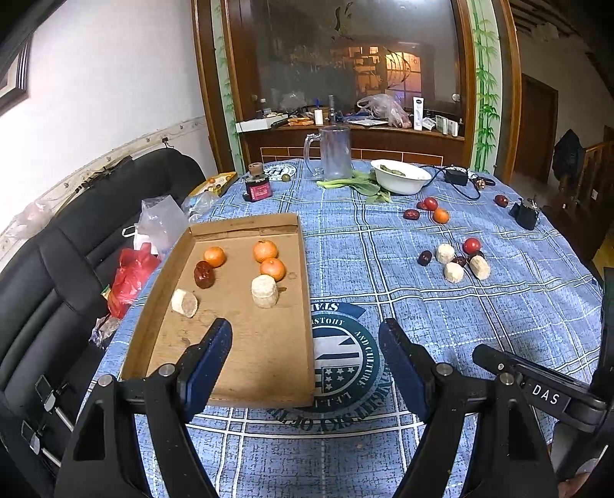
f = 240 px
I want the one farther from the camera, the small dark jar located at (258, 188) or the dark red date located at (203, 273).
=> the small dark jar
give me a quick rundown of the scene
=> Two black grippers reach over a table with a blue and white checked cloth. A shallow cardboard box holds some orange fruit and pale chunks, and more small items are scattered on the right, with a pitcher and a white bowl further back. There's a black sofa on the left and a big mirror or glass panel in a wooden frame behind.
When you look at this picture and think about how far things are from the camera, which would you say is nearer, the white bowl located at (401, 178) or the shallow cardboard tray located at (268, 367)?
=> the shallow cardboard tray
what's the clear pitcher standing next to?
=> It's on the table next to some green leafy vegetables and a white bowl.
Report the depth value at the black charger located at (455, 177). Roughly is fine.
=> 56 cm
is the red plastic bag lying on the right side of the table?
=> No, the red plastic bag is on the left, by the black sofa.
